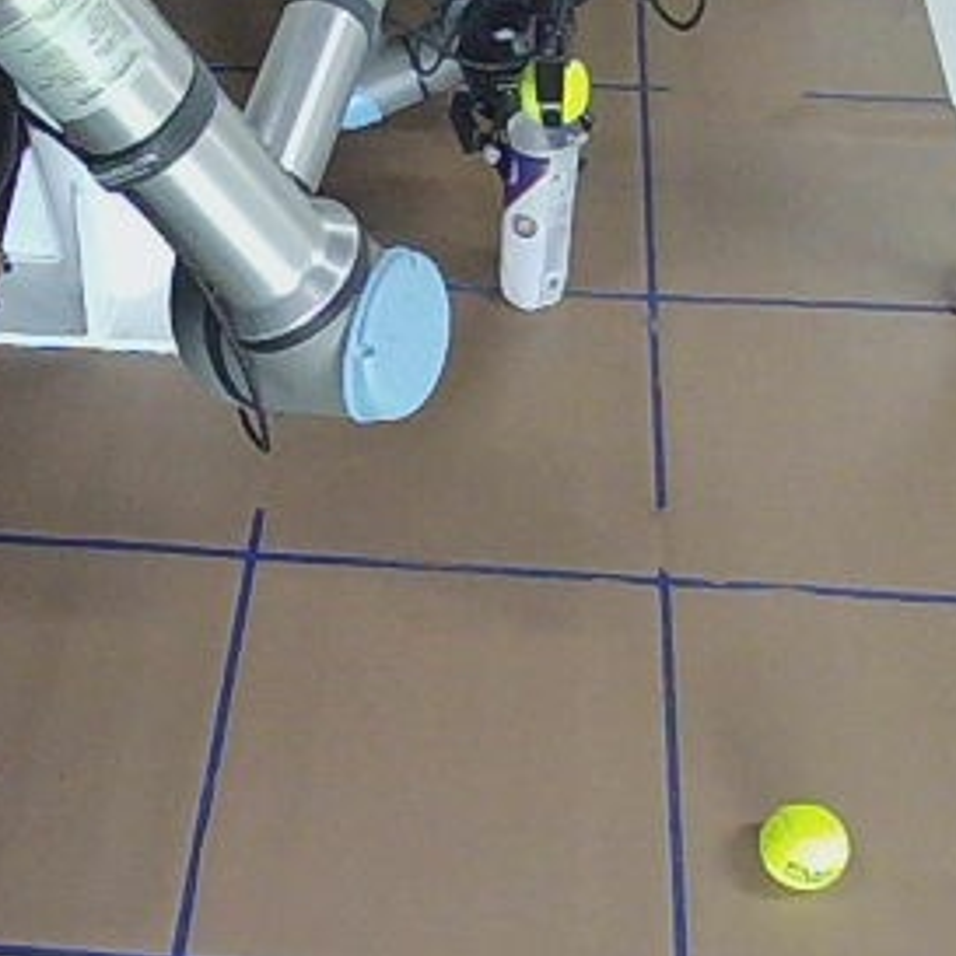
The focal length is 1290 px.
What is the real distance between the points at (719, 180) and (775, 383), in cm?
34.2
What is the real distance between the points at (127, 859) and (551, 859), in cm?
35.1
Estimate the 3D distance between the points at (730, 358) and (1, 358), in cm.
79.1
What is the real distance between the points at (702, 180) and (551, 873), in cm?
93.5
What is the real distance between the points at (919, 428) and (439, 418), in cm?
50.0
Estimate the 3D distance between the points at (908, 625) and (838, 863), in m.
0.284
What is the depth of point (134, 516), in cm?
127.7
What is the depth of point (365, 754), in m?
1.125
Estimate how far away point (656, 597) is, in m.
1.225
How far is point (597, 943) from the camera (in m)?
1.030
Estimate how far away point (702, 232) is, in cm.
152.7
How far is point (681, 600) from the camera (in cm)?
122.5
